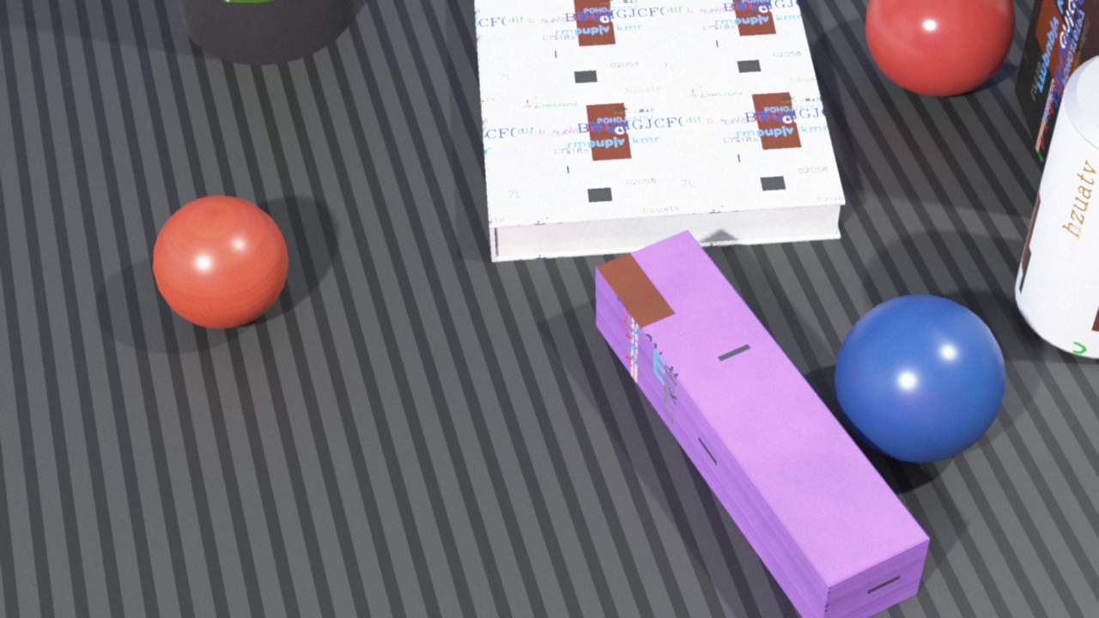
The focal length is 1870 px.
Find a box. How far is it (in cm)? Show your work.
Position in the image: (759, 433)
Edges: (635, 251), (887, 608)
Size in pixels = √((887 − 635)² + (608 − 251)²) = 437 px
Physical size ≈ 18.1 cm
Distance from the camera = focal length × physical size / size in pixels = 1870 × 18.1 / 437 = 77.5 cm
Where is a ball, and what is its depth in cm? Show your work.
Position in the image: (919, 378)
Edges: (868, 312), (973, 444)
Size in pixels = √((973 − 868)² + (444 − 312)²) = 169 px
Physical size ≈ 6.5 cm
Distance from the camera = focal length × physical size / size in pixels = 1870 × 6.5 / 169 = 71.9 cm
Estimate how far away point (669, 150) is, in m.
0.844
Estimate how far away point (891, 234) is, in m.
0.839
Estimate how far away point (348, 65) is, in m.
0.920
